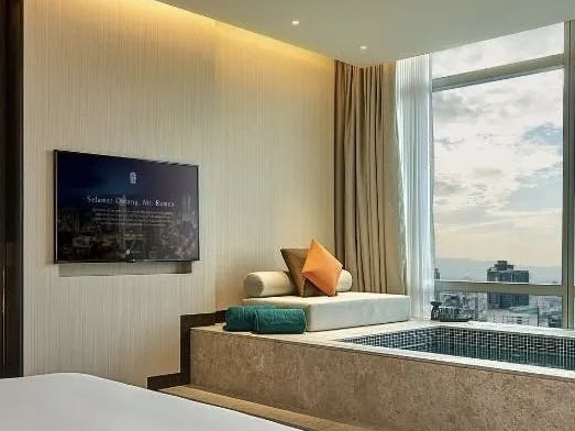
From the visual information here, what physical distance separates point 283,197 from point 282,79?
40.8 inches

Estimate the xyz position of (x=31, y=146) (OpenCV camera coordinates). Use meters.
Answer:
(-1.54, -0.40, 4.42)

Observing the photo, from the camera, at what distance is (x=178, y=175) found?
518 cm

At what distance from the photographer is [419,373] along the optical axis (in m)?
3.46

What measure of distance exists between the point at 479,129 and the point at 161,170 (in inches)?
108

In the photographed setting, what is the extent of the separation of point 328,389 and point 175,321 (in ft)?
5.23

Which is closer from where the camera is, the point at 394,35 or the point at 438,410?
the point at 438,410

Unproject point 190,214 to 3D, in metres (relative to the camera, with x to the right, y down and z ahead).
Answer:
(-0.70, 0.01, 5.23)

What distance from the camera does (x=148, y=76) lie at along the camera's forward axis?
16.7 ft

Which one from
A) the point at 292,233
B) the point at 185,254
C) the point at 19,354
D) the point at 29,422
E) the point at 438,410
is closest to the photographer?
the point at 29,422

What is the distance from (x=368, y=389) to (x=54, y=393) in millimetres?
2039

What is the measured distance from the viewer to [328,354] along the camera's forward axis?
3.96 m

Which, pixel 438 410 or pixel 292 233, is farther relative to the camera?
pixel 292 233

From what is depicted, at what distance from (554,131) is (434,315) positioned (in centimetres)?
173

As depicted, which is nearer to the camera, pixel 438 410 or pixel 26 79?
pixel 438 410

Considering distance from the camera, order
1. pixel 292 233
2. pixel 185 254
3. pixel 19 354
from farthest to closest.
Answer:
pixel 292 233 > pixel 185 254 > pixel 19 354

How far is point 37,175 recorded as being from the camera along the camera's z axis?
445cm

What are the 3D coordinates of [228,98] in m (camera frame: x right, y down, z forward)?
(-0.47, -0.94, 5.82)

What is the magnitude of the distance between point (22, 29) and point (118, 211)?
48.4 inches

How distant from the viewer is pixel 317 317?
4.71 metres

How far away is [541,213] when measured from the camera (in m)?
5.41

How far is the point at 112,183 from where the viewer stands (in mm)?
4792

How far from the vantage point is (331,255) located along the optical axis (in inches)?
230
